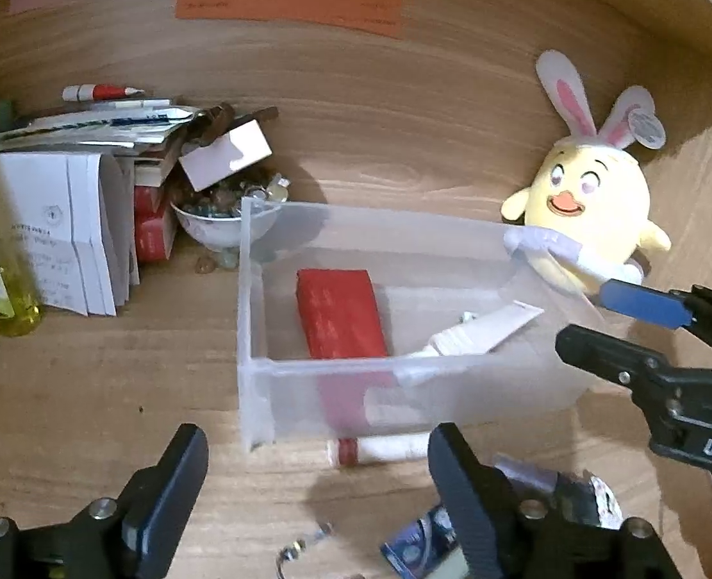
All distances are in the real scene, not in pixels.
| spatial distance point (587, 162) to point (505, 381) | 28.1 centimeters |
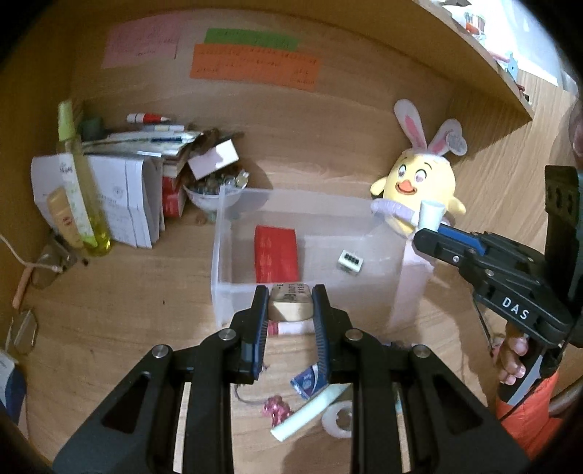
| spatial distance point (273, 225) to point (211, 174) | 12.6 centimeters |
